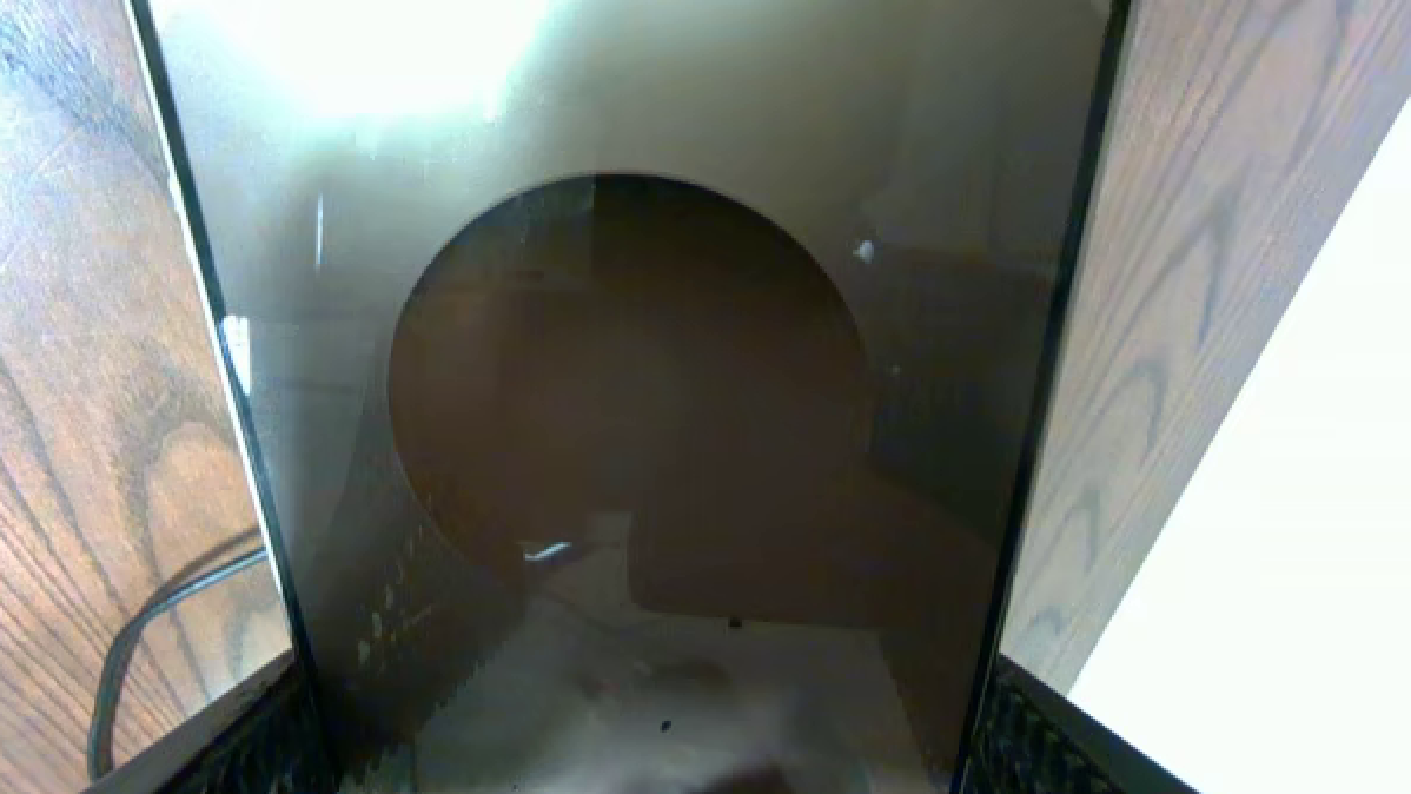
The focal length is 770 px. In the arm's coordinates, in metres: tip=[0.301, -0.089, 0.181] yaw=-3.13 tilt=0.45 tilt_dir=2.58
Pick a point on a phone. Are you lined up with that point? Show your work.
Phone: at (634, 250)
Going straight down, the gripper lands at: (655, 695)
Offset right in the image ~ 0.004 m
Offset up in the image ~ 0.053 m
Image right, in the arm's axes = (cos(yaw), sin(yaw)) = (cos(-3.13), sin(-3.13)) = (-1.000, -0.012)
Image up, in the arm's axes = (-sin(yaw), cos(yaw)) = (0.012, -1.000)
Move = offset right * image right + offset up * image up = 0.004 * (-1.000, -0.012) + 0.053 * (0.012, -1.000) = (-0.003, -0.053) m
Goal = tip + move = (0.301, -0.089) + (-0.003, -0.053) = (0.298, -0.142) m
Distance to move = sqrt((-0.003)**2 + (-0.053)**2) = 0.053 m
Lined up (within 0.02 m)? 0.053 >= 0.02, so no
